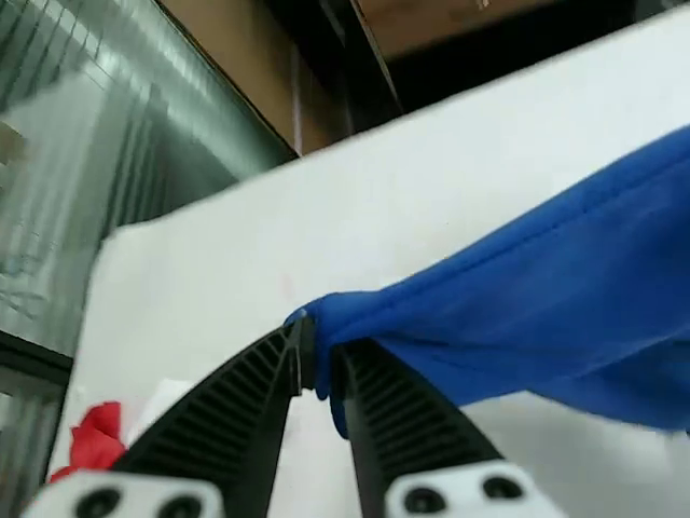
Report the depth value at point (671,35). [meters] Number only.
0.489
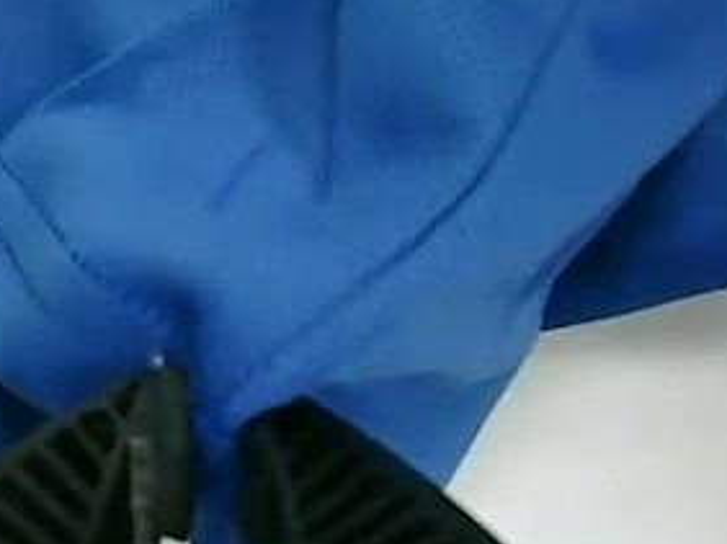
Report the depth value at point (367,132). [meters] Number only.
0.138
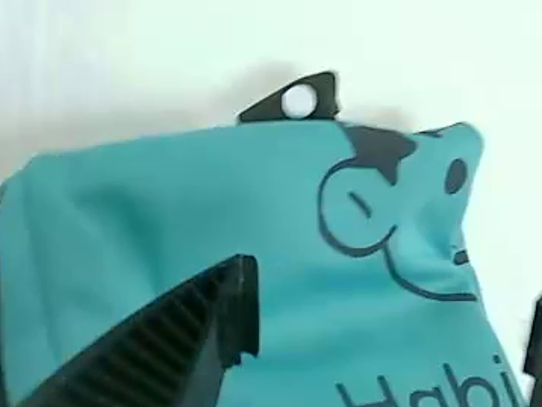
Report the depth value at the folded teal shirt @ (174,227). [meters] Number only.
0.191
